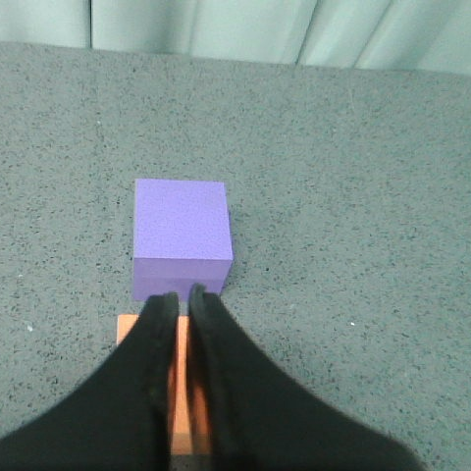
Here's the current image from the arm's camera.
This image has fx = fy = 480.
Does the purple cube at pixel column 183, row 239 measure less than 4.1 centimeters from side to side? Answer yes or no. No.
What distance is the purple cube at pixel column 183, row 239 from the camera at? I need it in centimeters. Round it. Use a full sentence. Looking through the camera, the purple cube at pixel column 183, row 239 is about 29 centimeters away.
